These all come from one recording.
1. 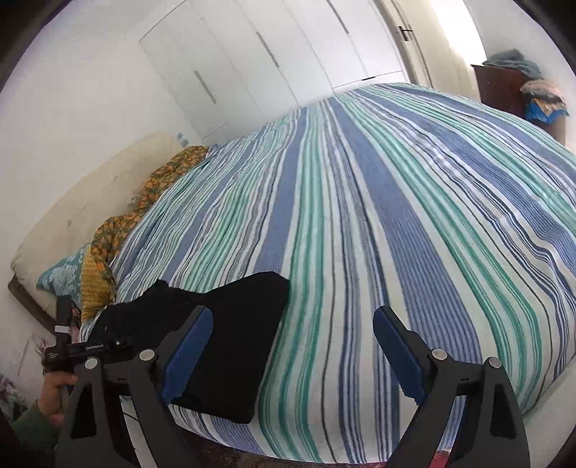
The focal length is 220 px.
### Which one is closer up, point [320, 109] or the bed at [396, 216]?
the bed at [396, 216]

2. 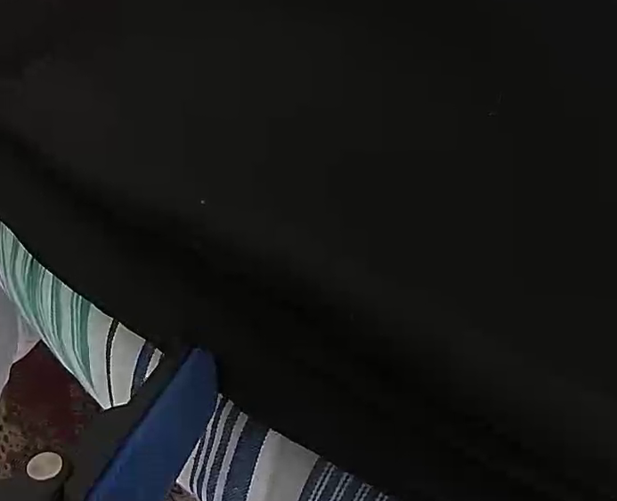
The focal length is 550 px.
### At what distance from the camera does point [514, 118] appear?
12.4 centimeters

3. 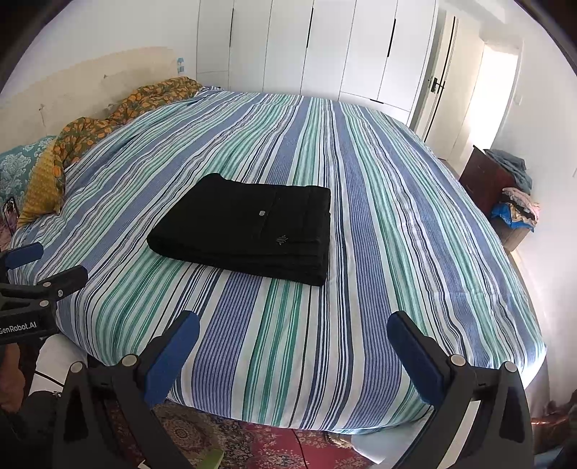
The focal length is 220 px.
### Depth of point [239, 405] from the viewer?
21.3 centimeters

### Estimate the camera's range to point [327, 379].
22.5 centimeters

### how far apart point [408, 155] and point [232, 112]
86.2 centimeters

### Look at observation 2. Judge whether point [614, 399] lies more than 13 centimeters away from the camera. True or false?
false

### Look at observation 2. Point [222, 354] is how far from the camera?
12.5 centimeters

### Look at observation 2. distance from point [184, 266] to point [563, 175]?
9.4 centimeters

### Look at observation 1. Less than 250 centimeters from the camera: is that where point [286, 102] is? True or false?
true

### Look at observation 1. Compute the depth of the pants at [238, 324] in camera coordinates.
24.8 centimeters

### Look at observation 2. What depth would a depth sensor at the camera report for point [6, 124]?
18.2 centimeters

